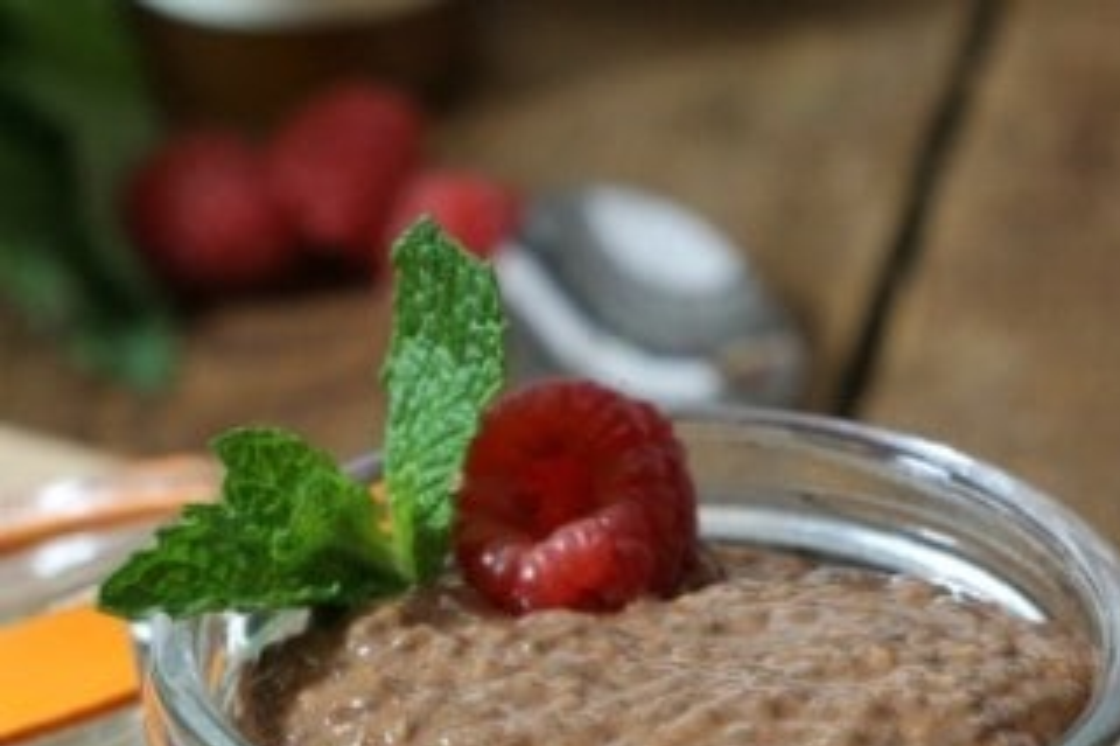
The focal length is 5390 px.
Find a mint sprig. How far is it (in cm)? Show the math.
Position in the image: (316, 499)
Edge pixels: (138, 618), (502, 306)
Apparent size = √((502 − 138)² + (618 − 306)²) = 479 px
True size ≈ 4.1 cm
Depth = focal length × true size / apparent size = 5390 × 4.1 / 479 = 46.1 cm
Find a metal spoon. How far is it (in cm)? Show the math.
Position in the image: (645, 302)
Edge pixels: (502, 246), (806, 369)
Apparent size = √((806 − 502)² + (369 − 246)²) = 328 px
True size ≈ 4.5 cm
Depth = focal length × true size / apparent size = 5390 × 4.5 / 328 = 73.9 cm
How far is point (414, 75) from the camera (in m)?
0.844
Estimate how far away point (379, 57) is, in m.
0.838
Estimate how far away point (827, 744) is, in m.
0.436
